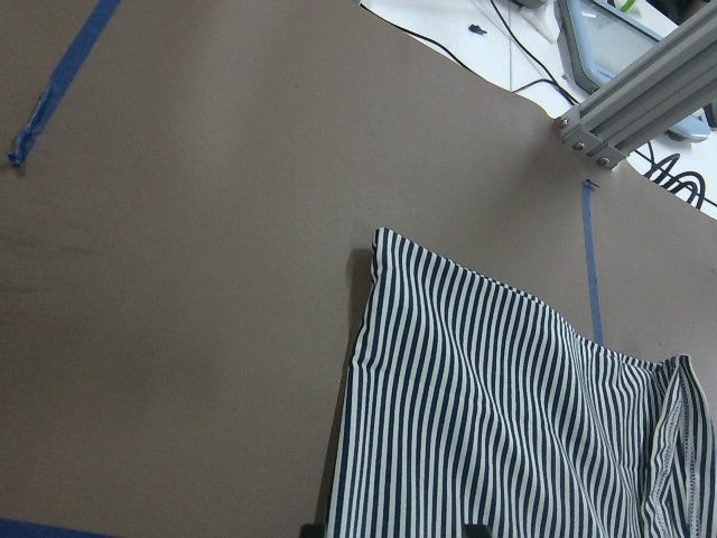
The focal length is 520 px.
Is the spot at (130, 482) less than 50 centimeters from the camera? yes
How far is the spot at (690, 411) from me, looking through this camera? around 41.3 centimeters
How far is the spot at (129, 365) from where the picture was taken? around 23.8 centimeters
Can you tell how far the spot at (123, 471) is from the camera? around 22.1 centimeters
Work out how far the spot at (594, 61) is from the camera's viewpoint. around 77.3 centimeters
